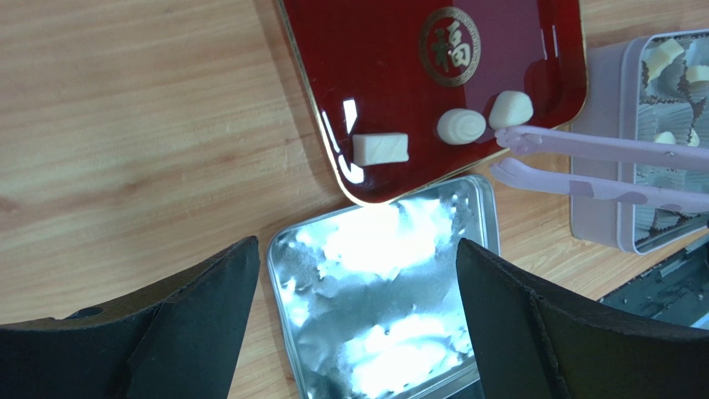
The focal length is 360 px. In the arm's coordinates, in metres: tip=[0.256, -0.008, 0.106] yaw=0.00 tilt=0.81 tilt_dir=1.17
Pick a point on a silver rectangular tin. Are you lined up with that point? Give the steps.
Silver rectangular tin: pixel (363, 261)
Spot straight below the gripper: (301, 211)
Error right in the image: about 0.045 m
Error up in the image: about -0.040 m
Image right, in the arm's axes = (cos(yaw), sin(yaw)) = (cos(0.00), sin(0.00)) = (1.000, 0.000)
Image up, in the arm's axes = (-sin(yaw), cos(yaw)) = (0.000, 1.000)
Move = error right * image right + error up * image up = 0.045 * (1.000, 0.000) + (-0.040) * (0.000, 1.000) = (0.045, -0.040) m
New position = tip + move = (0.256, -0.008) + (0.045, -0.040) = (0.301, -0.048) m
Distance to move = sqrt(0.045^2 + (-0.040)^2) = 0.060 m
Lined up (within 0.02 m)? 0.060 >= 0.02, so no
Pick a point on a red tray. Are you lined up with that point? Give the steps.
Red tray: pixel (380, 50)
Spot straight below the gripper: (301, 211)
Error right in the image: about 0.054 m
Error up in the image: about 0.108 m
Image right, in the arm's axes = (cos(yaw), sin(yaw)) = (cos(0.00), sin(0.00)) = (1.000, 0.000)
Image up, in the arm's axes = (-sin(yaw), cos(yaw)) = (0.000, 1.000)
Move = error right * image right + error up * image up = 0.054 * (1.000, 0.000) + 0.108 * (0.000, 1.000) = (0.054, 0.108) m
New position = tip + move = (0.256, -0.008) + (0.054, 0.108) = (0.310, 0.100) m
Distance to move = sqrt(0.054^2 + 0.108^2) = 0.121 m
Lined up (within 0.02 m)? 0.121 >= 0.02, so no
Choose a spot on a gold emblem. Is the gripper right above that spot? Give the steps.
Gold emblem: pixel (449, 40)
Spot straight below the gripper: (301, 211)
Error right in the image: about 0.110 m
Error up in the image: about 0.121 m
Image right, in the arm's axes = (cos(yaw), sin(yaw)) = (cos(0.00), sin(0.00)) = (1.000, 0.000)
Image up, in the arm's axes = (-sin(yaw), cos(yaw)) = (0.000, 1.000)
Move = error right * image right + error up * image up = 0.110 * (1.000, 0.000) + 0.121 * (0.000, 1.000) = (0.110, 0.121) m
New position = tip + move = (0.256, -0.008) + (0.110, 0.121) = (0.366, 0.113) m
Distance to move = sqrt(0.110^2 + 0.121^2) = 0.164 m
Lined up (within 0.02 m)? 0.164 >= 0.02, so no
